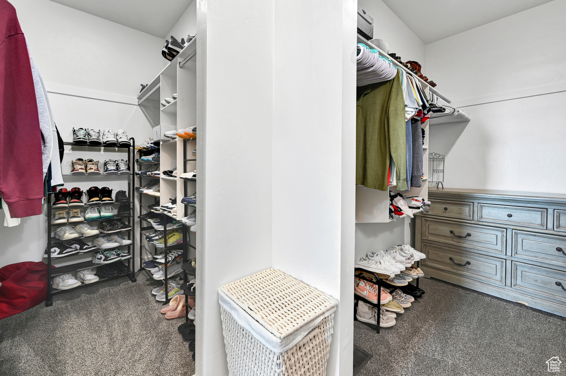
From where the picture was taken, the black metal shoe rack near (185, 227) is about 1.94 metres away.
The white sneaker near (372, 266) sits 1.74 metres from the camera.
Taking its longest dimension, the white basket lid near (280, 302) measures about 0.44 metres.
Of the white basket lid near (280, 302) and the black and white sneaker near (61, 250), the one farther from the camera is the black and white sneaker.
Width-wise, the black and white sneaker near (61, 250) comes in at 0.10 metres.
